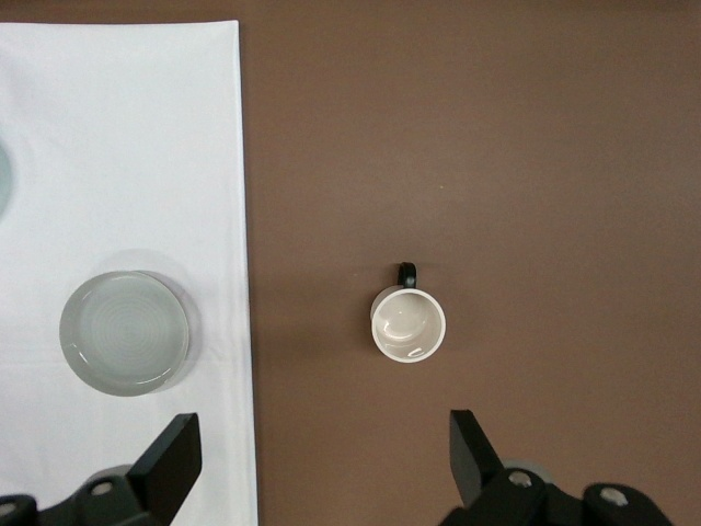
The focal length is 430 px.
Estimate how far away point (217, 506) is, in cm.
63.6
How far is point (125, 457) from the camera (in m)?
0.63
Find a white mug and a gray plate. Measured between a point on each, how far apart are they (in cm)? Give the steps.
White mug: at (408, 323), depth ≈ 61.7 cm
Gray plate: at (125, 332), depth ≈ 61.8 cm
Gap across the image ≈ 41.4 cm
Depth gap = 61.8 − 61.7 = 0.1 cm
Total distance = √(gap across the image² + depth gap²) = √(41.4² + 0.1²) = 41.4 cm
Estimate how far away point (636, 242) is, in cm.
61.5
